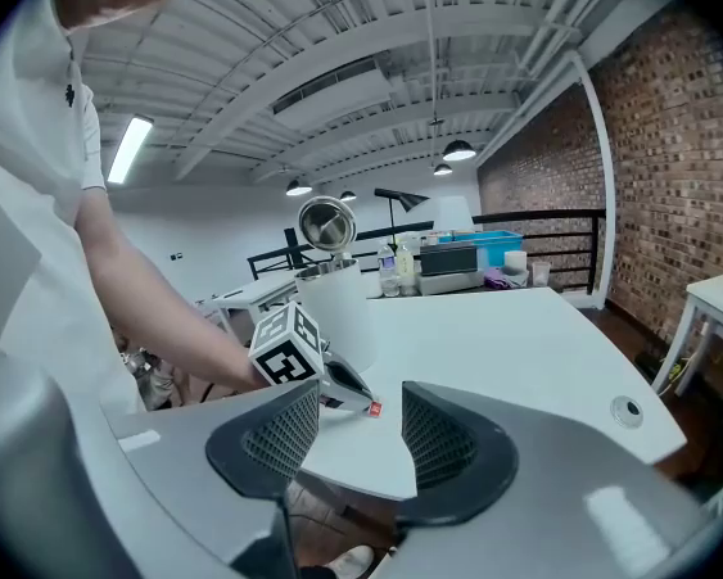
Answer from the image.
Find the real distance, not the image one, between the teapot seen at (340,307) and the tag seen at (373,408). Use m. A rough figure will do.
0.2 meters

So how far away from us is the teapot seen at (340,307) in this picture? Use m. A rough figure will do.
0.3 meters

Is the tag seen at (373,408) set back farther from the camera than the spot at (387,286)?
no

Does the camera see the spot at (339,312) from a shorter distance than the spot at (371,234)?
yes

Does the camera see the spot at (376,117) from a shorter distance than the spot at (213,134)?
no

